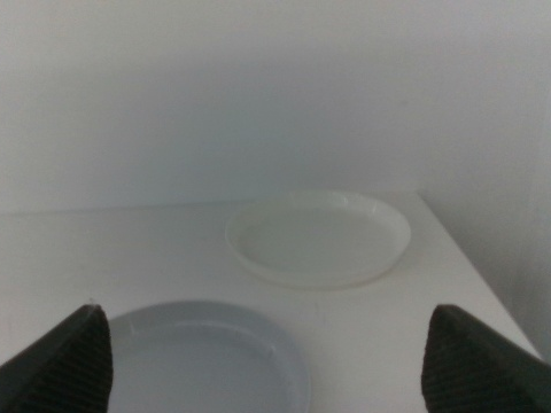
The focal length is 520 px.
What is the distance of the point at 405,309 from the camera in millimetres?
465

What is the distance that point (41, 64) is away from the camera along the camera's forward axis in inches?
22.23

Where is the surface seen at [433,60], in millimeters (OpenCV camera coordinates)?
(180, -168, 611)

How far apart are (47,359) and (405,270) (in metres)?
0.467

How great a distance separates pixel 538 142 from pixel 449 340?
642mm

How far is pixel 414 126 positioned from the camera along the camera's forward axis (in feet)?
2.113

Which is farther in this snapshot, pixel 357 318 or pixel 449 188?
pixel 449 188

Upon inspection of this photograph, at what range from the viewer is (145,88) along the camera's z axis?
590 millimetres

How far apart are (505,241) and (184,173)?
17.44 inches

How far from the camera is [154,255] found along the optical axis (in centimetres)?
53.9

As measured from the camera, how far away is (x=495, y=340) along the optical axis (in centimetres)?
10.0

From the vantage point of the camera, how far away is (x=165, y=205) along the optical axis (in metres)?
0.649

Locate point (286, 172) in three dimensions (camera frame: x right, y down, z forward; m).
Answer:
(0.014, -0.043, 0.654)

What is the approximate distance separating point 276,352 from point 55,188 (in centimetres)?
37.5

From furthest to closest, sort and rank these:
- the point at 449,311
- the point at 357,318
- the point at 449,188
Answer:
the point at 449,188 > the point at 357,318 > the point at 449,311

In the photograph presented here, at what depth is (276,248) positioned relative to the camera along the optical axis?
1.826ft

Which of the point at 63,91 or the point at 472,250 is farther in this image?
the point at 472,250

